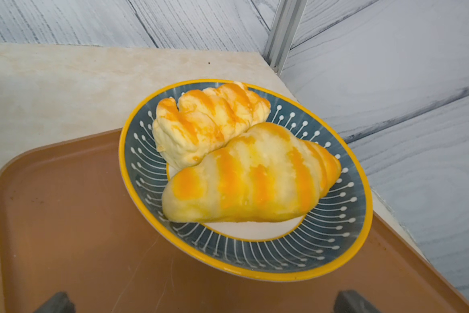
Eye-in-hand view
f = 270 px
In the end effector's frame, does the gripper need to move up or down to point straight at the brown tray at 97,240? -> down
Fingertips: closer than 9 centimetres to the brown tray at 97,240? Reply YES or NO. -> NO
